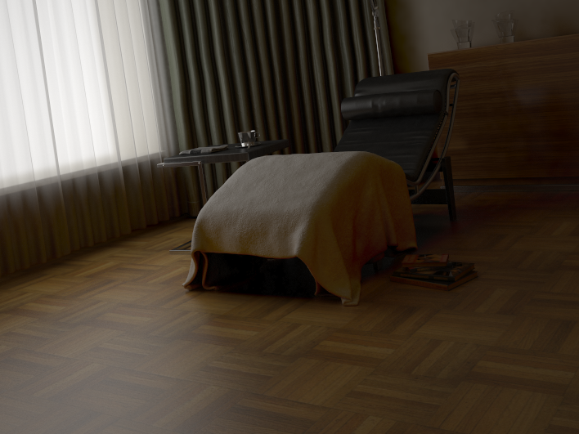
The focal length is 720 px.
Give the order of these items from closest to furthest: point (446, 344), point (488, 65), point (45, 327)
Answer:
point (446, 344), point (45, 327), point (488, 65)

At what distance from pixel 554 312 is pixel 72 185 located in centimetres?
272

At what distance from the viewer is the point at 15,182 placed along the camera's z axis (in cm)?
374

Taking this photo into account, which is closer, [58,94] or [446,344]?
[446,344]

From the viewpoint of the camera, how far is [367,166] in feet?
10.1

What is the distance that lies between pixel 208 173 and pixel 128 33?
3.48ft

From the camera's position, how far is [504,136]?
4.40 metres

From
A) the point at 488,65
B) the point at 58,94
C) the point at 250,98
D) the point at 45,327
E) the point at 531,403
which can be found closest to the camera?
the point at 531,403

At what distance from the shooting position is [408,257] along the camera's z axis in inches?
119

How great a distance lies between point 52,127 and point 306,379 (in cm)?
243

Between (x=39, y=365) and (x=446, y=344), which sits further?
(x=39, y=365)

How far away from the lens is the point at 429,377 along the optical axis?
6.86 ft

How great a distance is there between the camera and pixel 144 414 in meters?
2.06

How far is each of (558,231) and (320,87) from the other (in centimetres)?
202

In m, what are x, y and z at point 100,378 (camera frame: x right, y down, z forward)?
(-0.60, 0.51, 2.35)

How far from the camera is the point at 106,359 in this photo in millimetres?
2510

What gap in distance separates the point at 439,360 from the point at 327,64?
3.07 m

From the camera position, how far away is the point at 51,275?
3.78 meters

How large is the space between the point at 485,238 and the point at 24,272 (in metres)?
2.40

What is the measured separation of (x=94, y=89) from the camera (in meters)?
4.18

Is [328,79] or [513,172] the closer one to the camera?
[513,172]

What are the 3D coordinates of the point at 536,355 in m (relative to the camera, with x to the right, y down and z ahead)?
(0.70, 0.39, 2.15)

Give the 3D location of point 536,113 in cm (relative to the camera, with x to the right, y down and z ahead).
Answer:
(145, -61, 427)
